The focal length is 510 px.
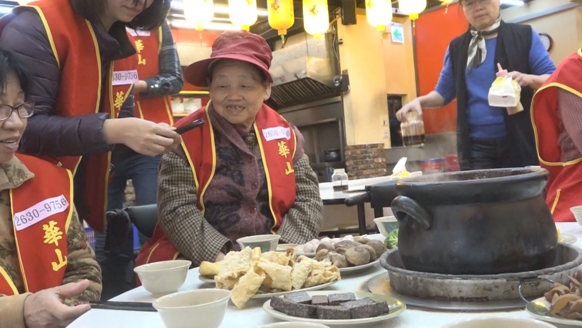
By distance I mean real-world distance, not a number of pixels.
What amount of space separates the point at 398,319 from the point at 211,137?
1.30 meters

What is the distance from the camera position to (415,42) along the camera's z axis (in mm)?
8925

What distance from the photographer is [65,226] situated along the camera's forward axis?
1501 millimetres

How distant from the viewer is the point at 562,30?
7751 millimetres

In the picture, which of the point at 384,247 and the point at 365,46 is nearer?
the point at 384,247

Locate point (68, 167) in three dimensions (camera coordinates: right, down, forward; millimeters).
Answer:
(-787, 12, 1843)

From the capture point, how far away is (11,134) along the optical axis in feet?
4.64

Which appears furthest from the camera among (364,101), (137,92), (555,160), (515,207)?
(364,101)

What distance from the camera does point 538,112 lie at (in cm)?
216

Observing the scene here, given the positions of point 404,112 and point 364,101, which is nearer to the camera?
point 404,112

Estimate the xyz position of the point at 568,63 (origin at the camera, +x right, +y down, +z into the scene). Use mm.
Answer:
(1150, -415, 2099)

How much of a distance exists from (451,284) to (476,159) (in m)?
2.44

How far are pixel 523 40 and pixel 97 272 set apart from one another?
9.01 feet

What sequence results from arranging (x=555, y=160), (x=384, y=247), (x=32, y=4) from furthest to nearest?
(x=555, y=160) > (x=32, y=4) > (x=384, y=247)

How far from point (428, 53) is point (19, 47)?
7.87m

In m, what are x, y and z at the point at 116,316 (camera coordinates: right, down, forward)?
(-0.36, 0.31, 1.07)

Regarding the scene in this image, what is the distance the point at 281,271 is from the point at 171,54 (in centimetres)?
234

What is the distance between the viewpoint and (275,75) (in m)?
8.85

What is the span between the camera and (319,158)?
8.73 metres

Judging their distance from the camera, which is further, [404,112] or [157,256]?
[404,112]

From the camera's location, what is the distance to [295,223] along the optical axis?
2.09m

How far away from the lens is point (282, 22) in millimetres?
6448

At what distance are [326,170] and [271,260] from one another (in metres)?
7.06
